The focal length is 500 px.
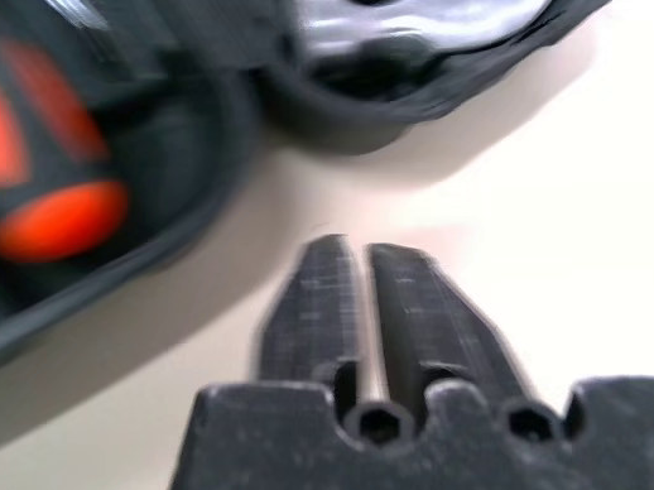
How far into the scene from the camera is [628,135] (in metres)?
0.171

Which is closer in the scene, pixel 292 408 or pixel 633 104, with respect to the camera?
pixel 292 408

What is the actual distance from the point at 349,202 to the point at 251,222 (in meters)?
0.027

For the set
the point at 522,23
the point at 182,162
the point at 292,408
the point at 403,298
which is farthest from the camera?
the point at 522,23

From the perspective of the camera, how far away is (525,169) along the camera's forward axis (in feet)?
0.504

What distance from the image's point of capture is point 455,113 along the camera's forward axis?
15.3cm

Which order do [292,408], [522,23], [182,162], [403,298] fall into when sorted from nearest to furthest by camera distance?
[292,408] → [403,298] → [182,162] → [522,23]

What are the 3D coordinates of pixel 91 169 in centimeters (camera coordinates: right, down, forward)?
(-5.1, -1.6, 10.7)

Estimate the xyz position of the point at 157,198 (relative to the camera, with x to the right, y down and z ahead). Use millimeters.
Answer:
(-40, -11, 118)

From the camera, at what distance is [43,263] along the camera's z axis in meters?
0.103

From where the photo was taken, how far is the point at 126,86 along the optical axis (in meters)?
0.115

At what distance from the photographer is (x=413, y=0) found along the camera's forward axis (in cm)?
14.1

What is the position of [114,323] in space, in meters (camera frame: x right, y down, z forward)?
(-0.048, 0.018, 0.111)

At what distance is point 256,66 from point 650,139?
142 millimetres

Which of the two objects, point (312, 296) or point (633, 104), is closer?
point (312, 296)

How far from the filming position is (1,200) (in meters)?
0.097

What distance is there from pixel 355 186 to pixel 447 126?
0.038m

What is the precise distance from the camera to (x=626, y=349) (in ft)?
0.473

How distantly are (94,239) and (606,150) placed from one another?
0.159 m

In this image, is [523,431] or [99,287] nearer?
[523,431]

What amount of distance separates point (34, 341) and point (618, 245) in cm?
16.3

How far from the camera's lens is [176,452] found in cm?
10.6

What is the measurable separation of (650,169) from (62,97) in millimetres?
180
